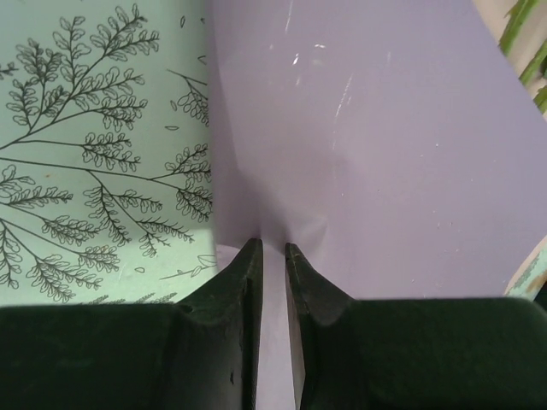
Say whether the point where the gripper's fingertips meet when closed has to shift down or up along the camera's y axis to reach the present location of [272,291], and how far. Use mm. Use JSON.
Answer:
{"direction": "down", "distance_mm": 29}

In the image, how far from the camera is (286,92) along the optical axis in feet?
0.466

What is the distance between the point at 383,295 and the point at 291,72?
0.189 metres

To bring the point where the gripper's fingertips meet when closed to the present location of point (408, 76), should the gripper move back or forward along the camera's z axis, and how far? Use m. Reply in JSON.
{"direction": "forward", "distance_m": 0.028}

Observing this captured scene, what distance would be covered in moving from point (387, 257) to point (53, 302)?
0.661 feet

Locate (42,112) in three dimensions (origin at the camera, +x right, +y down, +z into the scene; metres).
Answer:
(-0.069, -0.028, 0.100)

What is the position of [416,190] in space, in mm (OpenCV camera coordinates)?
(99, -10, 226)

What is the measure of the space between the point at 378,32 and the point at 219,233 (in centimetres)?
11.9

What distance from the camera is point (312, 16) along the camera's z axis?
13.3 cm

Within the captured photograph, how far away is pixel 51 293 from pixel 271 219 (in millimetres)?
96

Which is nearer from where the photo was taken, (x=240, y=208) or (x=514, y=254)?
(x=240, y=208)

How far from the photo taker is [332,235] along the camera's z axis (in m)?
0.196

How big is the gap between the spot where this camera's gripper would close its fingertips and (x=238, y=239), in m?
0.020

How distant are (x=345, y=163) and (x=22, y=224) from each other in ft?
0.468

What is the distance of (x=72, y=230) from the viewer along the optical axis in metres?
0.119

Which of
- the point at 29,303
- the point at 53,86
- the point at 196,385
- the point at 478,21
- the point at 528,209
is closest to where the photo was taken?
the point at 196,385

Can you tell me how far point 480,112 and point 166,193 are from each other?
0.722ft

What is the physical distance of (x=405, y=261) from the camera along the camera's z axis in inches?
10.08

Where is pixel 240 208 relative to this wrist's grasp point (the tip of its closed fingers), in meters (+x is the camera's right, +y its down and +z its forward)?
(-0.015, -0.017, 0.004)

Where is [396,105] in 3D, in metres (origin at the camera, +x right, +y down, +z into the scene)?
(0.068, -0.054, 0.181)

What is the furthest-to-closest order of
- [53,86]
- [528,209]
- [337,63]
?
[528,209] → [337,63] → [53,86]

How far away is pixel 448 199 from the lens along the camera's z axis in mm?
255

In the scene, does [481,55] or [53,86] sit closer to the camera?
[53,86]

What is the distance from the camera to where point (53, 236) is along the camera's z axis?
116 millimetres

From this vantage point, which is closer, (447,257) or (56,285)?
(56,285)

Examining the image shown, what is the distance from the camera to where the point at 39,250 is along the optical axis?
115 mm

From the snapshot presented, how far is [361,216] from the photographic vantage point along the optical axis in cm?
20.3
